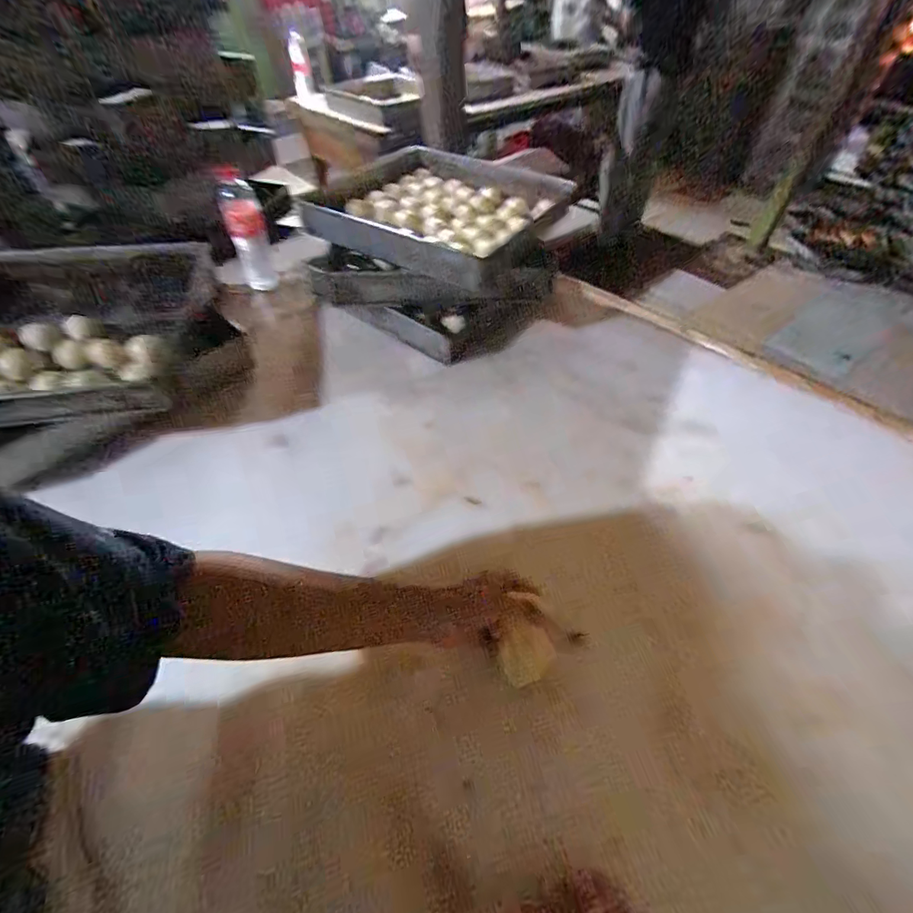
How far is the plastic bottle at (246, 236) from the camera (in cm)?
88.0
